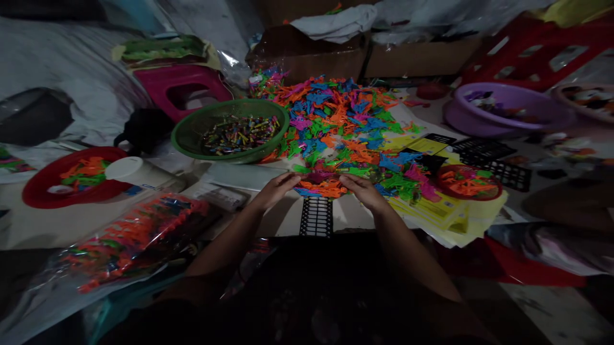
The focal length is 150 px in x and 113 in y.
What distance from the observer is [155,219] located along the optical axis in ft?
1.075

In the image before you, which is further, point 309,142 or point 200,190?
point 309,142

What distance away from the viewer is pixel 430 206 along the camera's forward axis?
0.410 meters

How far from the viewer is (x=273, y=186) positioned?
324 mm

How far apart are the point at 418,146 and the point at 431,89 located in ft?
1.738

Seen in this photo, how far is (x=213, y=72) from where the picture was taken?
22.76 inches

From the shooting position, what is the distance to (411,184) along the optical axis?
0.435 metres

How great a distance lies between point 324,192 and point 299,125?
34.8 cm

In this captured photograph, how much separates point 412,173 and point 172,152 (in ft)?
2.586

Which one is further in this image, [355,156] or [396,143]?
[396,143]

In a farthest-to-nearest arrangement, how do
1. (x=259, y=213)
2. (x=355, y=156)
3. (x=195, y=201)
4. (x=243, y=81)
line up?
(x=243, y=81), (x=355, y=156), (x=195, y=201), (x=259, y=213)

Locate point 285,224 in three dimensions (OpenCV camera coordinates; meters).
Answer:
(-0.041, 0.185, 0.408)

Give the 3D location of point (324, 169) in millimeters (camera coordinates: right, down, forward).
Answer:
(76, -14, 471)

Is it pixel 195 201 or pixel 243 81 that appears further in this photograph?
pixel 243 81

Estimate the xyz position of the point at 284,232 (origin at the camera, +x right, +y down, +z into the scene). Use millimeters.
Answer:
(-41, 209, 398)

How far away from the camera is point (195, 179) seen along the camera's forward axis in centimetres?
53.5

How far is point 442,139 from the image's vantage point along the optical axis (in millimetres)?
542

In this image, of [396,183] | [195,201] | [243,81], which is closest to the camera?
[195,201]

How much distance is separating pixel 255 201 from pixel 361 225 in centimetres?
28.8

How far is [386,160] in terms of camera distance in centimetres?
46.1

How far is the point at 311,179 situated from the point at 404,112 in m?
0.623

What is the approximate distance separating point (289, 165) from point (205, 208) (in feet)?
0.962

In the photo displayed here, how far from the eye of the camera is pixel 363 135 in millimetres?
594
